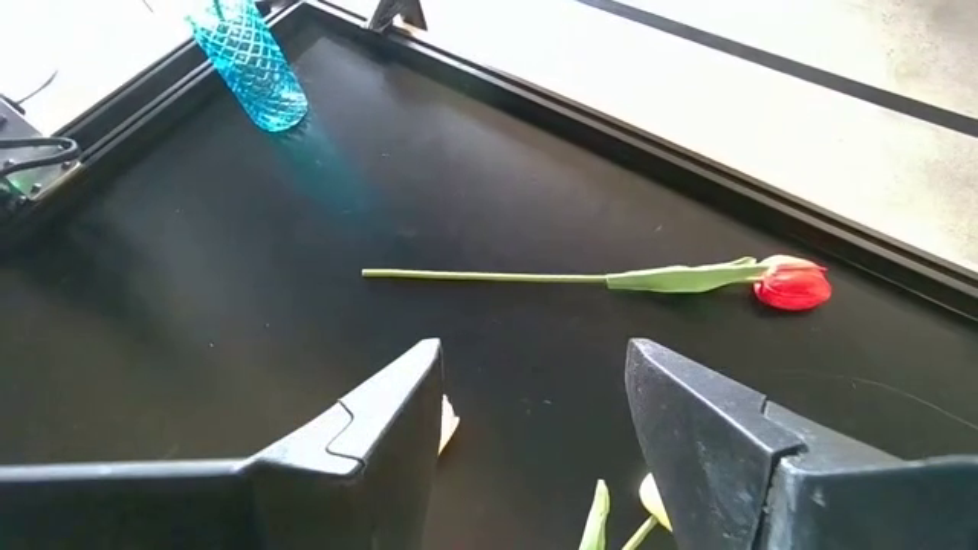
(1) Where does the red tulip sit, left or right, with respect to the gripper?
A) right
B) left
Solution: A) right
(2) In the approach direction, what's the distance between the fingertips and the red tulip?
A) 14 centimeters
B) 21 centimeters
Solution: B) 21 centimeters
